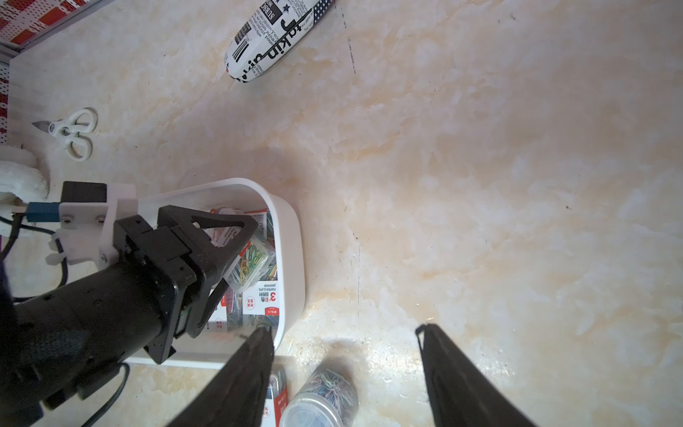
to get to the white storage box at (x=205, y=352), which way does the gripper go and how far on each axis
A. 14 cm to the right, 14 cm down and 10 cm forward
B. 14 cm to the right, 14 cm up and 10 cm forward
C. 14 cm to the left, 14 cm up and 10 cm forward
D. 14 cm to the left, 14 cm down and 10 cm forward
D.
